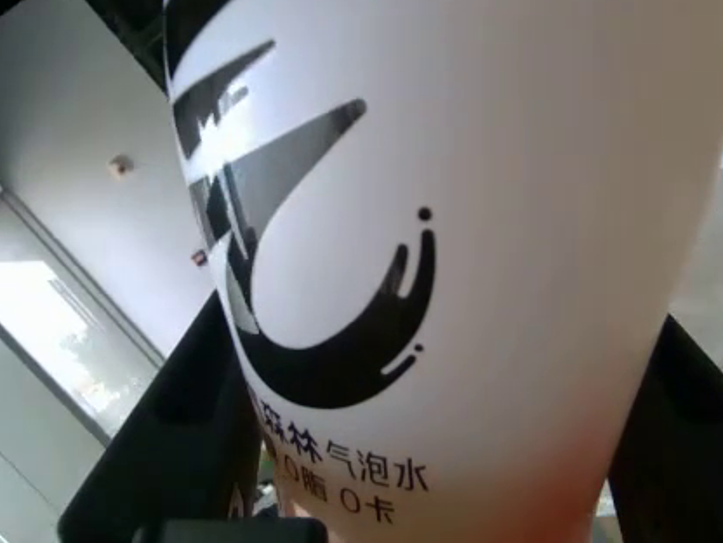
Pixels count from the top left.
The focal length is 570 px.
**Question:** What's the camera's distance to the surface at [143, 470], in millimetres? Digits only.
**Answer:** 72

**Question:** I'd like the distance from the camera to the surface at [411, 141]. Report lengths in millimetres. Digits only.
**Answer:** 55

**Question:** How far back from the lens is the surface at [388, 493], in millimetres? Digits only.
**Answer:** 76

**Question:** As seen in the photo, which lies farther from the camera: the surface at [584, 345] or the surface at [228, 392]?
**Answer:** surface at [228, 392]

